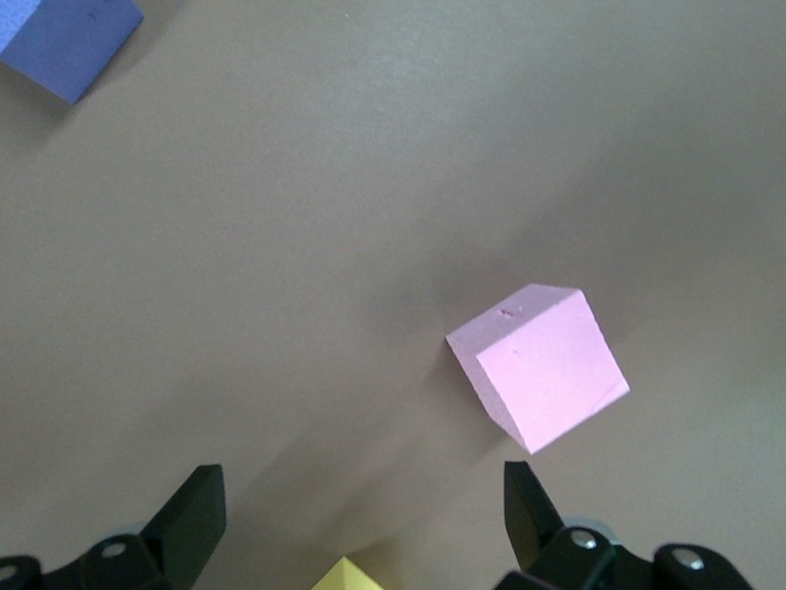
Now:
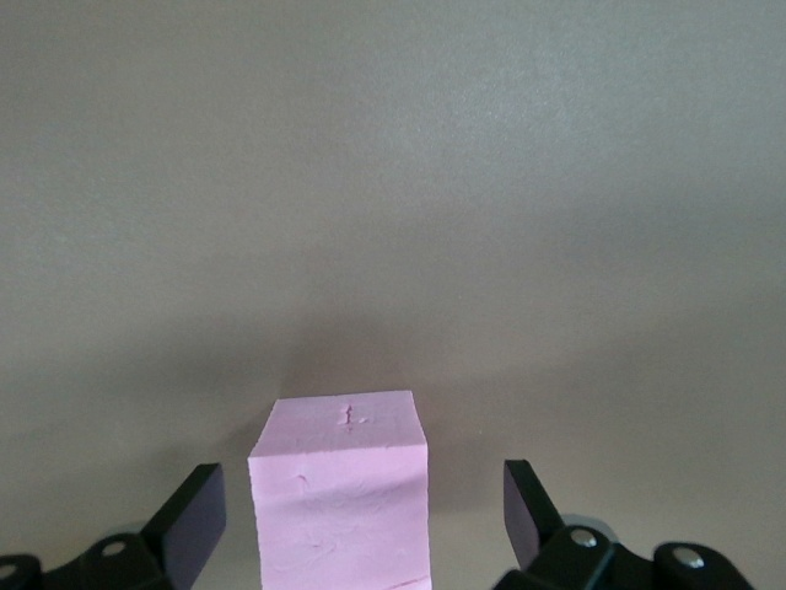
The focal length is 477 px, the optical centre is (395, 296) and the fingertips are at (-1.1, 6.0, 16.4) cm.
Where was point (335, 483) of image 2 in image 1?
[537, 346]
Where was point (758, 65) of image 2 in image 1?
out of view
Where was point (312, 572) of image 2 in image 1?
[550, 411]
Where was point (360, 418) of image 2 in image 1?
[518, 308]
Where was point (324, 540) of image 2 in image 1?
[548, 386]
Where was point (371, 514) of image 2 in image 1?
[568, 354]
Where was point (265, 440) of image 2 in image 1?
[472, 347]
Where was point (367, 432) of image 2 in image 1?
[533, 308]
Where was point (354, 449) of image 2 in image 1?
[537, 317]
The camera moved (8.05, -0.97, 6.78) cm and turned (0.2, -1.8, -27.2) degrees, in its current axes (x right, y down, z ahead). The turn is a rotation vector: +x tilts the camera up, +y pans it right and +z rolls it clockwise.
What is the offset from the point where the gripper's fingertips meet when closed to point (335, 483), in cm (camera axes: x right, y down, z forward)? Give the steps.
Same point in image 1: (537, 346)
Lens distortion: small
Without the rotation = (537, 346) rotated by (-0.2, 1.8, 27.2) degrees = (514, 412)
Disparity in x = 514 - 335 = 179 px
Pixels from centre = 514 - 395 = 119 px
Depth = (focal length * move right - pixels from centre * move ahead) / disparity = (477 * 8.05 - 119 * 6.78) / 179 = (3839.85 - 806.82) / 179 = 3033.03 / 179 = 16.9 cm
Right of the camera = (x - centre x) * depth / focal length = (335 - 395) * 16.9 / 477 = -2.1 cm
Down from the camera = (y - centre y) * depth / focal length = (483 - 296) * 16.9 / 477 = 6.6 cm
Offset = (right, down, depth) - fingertips = (-2.1, 6.6, 16.9) - (-1.1, 6.0, 16.4) = (-1.0, 0.6, 0.5) cm
Between the fingers? yes
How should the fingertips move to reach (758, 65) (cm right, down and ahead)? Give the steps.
Same point in image 1: out of view, so can't triangulate
Depth by eye ~ 21.4 cm
Right of the camera ~ 16.5 cm
Down from the camera ~ -10.5 cm
Offset = (right, down, depth) - fingertips = (16.5, -10.5, 21.4) - (-1.1, 6.0, 16.4) = (17.6, -16.5, 5.0) cm
Between the fingers? no
